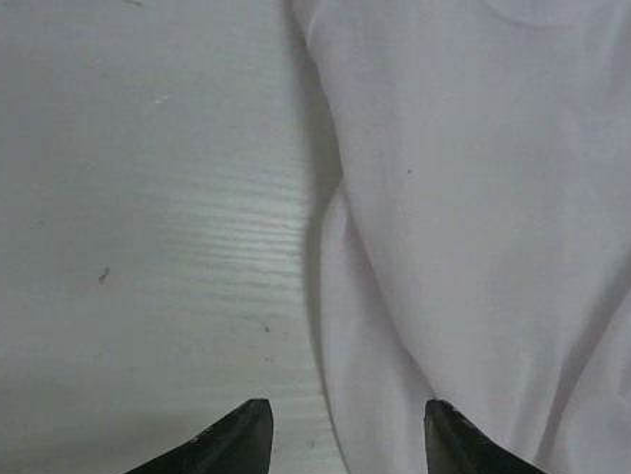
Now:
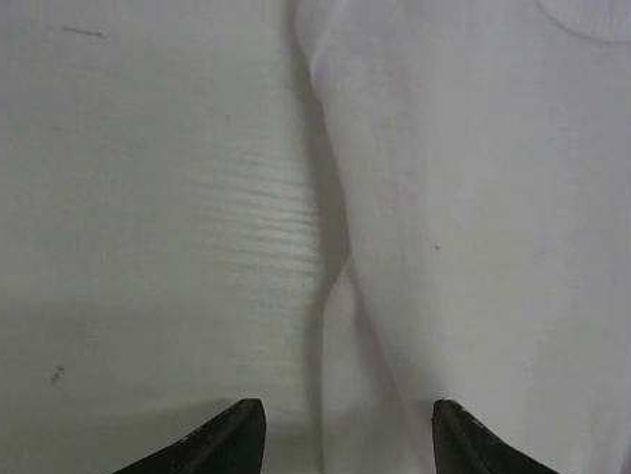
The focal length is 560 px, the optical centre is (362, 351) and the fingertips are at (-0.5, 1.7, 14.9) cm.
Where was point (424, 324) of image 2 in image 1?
[401, 238]
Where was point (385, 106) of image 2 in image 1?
[367, 63]
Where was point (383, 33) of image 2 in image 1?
[363, 10]
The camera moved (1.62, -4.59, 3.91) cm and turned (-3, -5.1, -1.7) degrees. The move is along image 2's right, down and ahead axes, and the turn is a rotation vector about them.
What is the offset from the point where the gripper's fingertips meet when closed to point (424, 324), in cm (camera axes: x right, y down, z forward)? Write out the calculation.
In image 1: (401, 238)
Lens distortion: small
Corrected for the turn = (401, 238) rotated by (3, 5.1, 1.7) degrees = (456, 208)
Disparity in y = 208 − 324 = -116 px
Pixels from centre = 208 − 351 = -143 px
Depth = (focal length × move down − pixels from centre × move ahead) / disparity = (560 × (-4.59) − (-143) × 3.91) / (-116) = (-2570.4 − (-559.13)) / (-116) = -2011.27 / (-116) = 17.3 cm
Right of the camera = (x − centre x) × depth / focal length = (424 − 362) × 17.3 / 560 = 1.9 cm
Down from the camera = (y − centre y) × depth / focal length = (324 − 351) × 17.3 / 560 = -0.8 cm
From the fingertips = (right, down, depth) − fingertips = (1.9, -0.8, 17.3) − (-0.5, 1.7, 14.9) = (2.4, -2.5, 2.4) cm
Is that point where the fingertips would close? no
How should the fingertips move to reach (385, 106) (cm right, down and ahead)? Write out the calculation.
In image 1: (367, 63)
Lens distortion: small
Corrected for the turn = (367, 63) rotated by (3, 5.1, 1.7) degrees = (427, 24)
Disparity in y = 24 − 106 = -82 px
Pixels from centre = 24 − 351 = -327 px
Depth = (focal length × move down − pixels from centre × move ahead) / disparity = (560 × (-4.59) − (-327) × 3.91) / (-82) = (-2570.4 − (-1278.57)) / (-82) = -1291.83 / (-82) = 15.8 cm
Right of the camera = (x − centre x) × depth / focal length = (385 − 362) × 15.8 / 560 = 0.6 cm
Down from the camera = (y − centre y) × depth / focal length = (106 − 351) × 15.8 / 560 = -6.9 cm
From the fingertips = (right, down, depth) − fingertips = (0.6, -6.9, 15.8) − (-0.5, 1.7, 14.9) = (1.1, -8.6, 0.9) cm
Is that point where the fingertips would close? no
